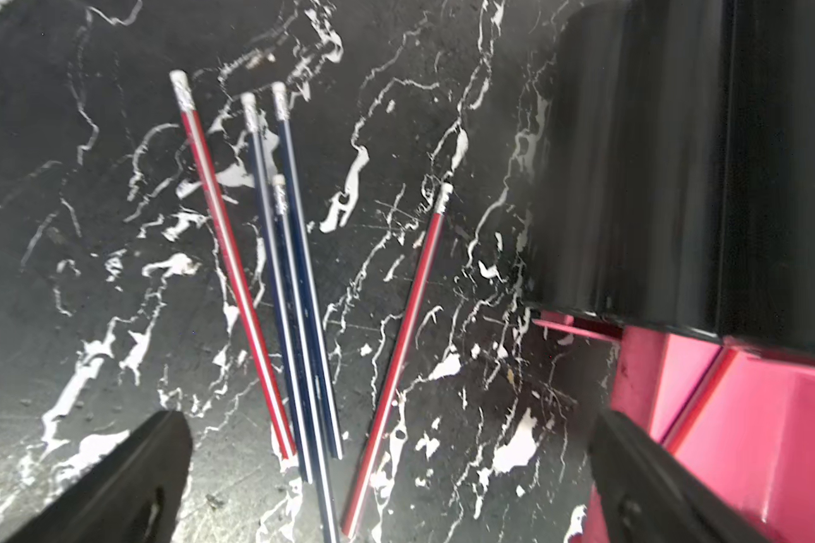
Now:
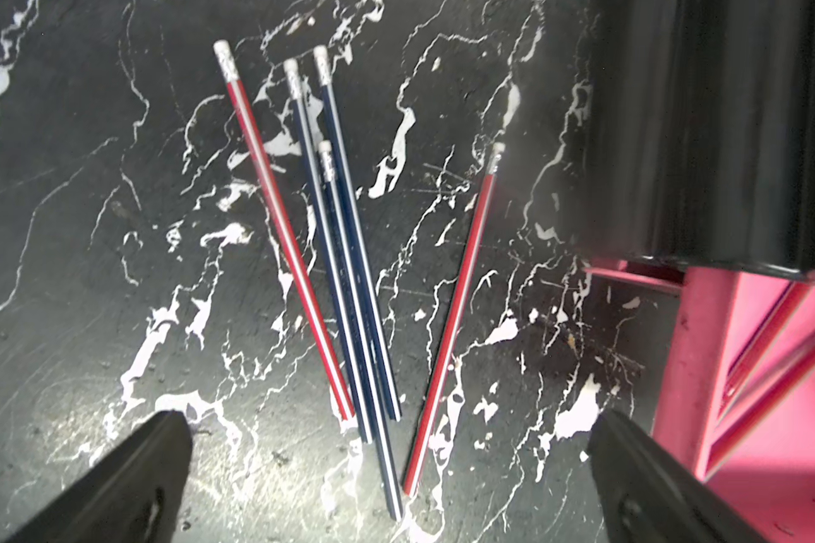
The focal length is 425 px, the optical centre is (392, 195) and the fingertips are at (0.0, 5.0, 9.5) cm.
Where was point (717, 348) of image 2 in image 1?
[652, 394]
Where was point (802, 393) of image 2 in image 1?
[721, 433]
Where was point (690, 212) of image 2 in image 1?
[627, 274]
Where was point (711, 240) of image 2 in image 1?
[645, 303]
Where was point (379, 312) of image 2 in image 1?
[325, 346]
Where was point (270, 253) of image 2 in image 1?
[216, 285]
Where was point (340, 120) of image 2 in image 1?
[295, 154]
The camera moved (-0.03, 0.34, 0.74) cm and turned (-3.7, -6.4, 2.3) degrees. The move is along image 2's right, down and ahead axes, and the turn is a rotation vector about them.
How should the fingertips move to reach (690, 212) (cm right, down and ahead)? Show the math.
In image 1: (627, 274)
Lens distortion: small, but non-square pixels can throw off triangulation
Depth by eye ≈ 18.8 cm
Right of the camera = (x - centre x) * depth / focal length = (690 - 392) * 18.8 / 425 = 13.2 cm
Down from the camera = (y - centre y) * depth / focal length = (212 - 195) * 18.8 / 425 = 0.8 cm
From the fingertips = (right, down, depth) - fingertips = (13.2, 0.8, 18.8) - (0.0, 5.0, 9.5) = (13.2, -4.2, 9.3) cm
Is that point where the fingertips would close? no
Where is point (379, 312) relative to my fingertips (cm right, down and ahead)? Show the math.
In image 1: (325, 346)
Lens distortion: small
With the camera's turn undone = (325, 346) rotated by (3.7, 6.4, -2.3) degrees = (379, 316)
Shift in y = 316 - 312 = 4 px, too small to triangulate
Depth by eye ≈ 22.4 cm
Right of the camera ≈ -0.7 cm
Down from the camera ≈ 5.8 cm
From the fingertips = (right, down, depth) - fingertips = (-0.7, 5.8, 22.4) - (0.0, 5.0, 9.5) = (-0.7, 0.8, 12.9) cm
Is that point where the fingertips would close? no
